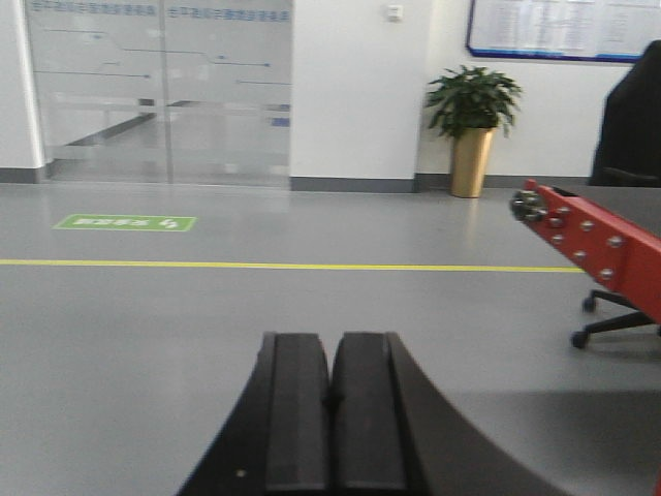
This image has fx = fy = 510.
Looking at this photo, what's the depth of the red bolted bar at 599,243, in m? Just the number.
0.88

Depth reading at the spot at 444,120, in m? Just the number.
3.64

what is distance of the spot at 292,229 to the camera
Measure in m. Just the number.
2.96

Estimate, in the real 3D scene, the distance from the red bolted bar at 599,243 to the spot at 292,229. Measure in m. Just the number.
2.19

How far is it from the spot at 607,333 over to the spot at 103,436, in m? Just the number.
1.79

